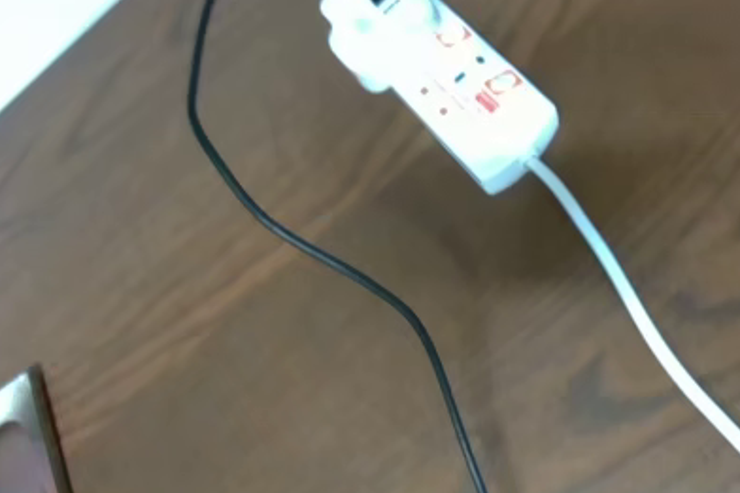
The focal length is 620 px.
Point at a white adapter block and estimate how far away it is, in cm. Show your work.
Pixel: (406, 46)
Edge pixels: (407, 102), (471, 31)
Span in the image = sqrt((471 - 407)^2 + (102 - 31)^2) = 96 px
Actual span ≈ 6.4 cm
Distance from the camera = focal length * actual span / span in the image = 620 * 6.4 / 96 = 41.3 cm
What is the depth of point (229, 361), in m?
0.423
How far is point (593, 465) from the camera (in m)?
0.332
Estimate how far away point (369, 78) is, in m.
0.397
